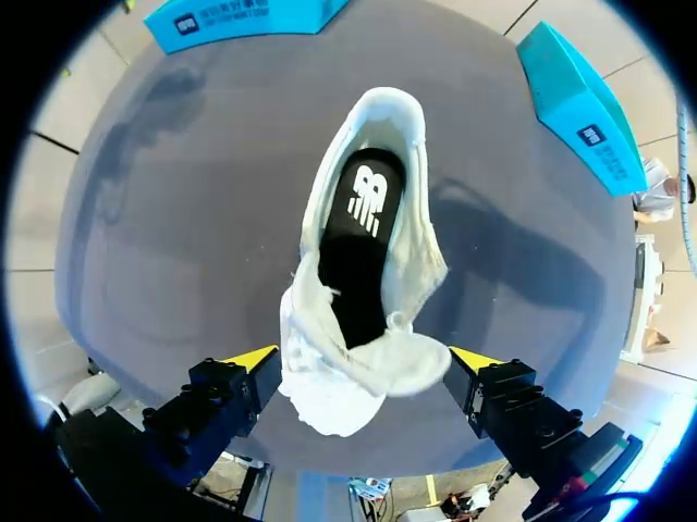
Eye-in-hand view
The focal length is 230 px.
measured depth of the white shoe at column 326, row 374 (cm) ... 15.5
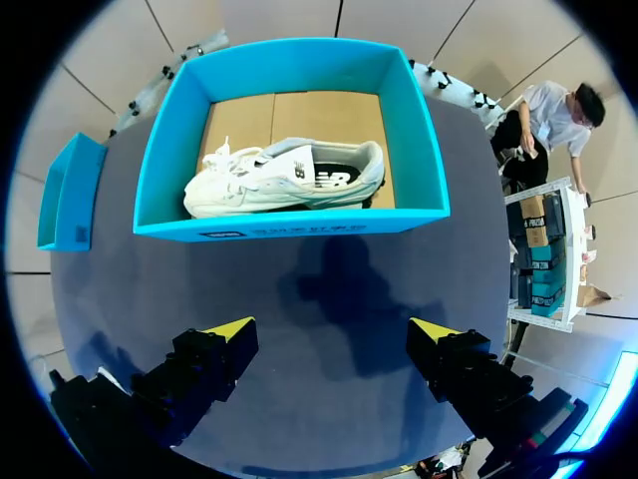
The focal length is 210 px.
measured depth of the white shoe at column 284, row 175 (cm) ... 21.2
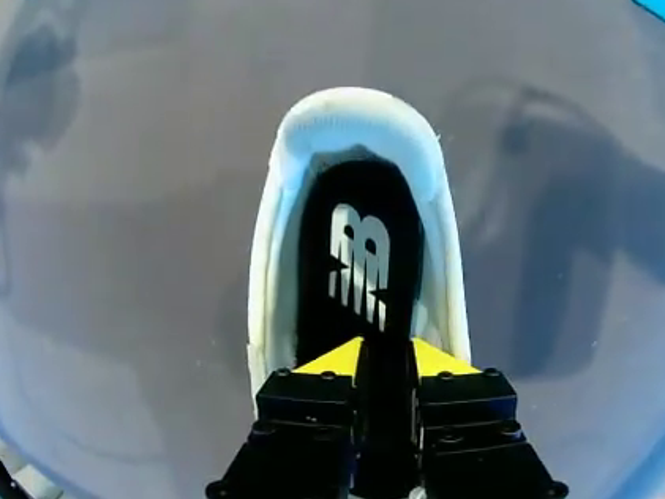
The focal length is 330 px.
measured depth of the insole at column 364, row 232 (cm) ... 14.9
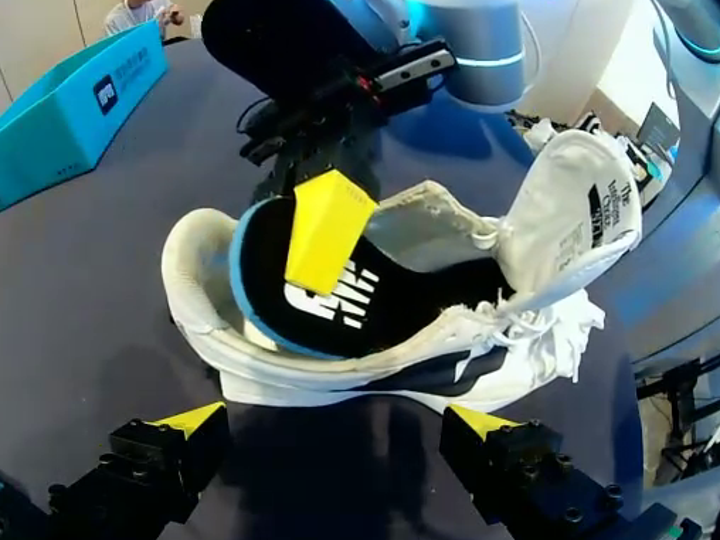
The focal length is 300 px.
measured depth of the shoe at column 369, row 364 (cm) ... 10.6
